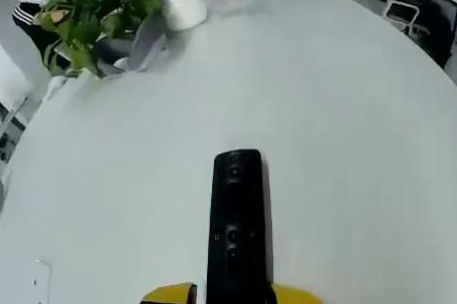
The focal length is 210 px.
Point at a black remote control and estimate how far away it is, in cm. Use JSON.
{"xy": [237, 278], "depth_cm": 10.8}
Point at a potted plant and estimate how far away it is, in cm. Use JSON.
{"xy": [87, 22], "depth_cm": 24.7}
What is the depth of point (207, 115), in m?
0.22
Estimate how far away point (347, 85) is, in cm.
19.7
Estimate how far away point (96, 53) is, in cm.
30.3
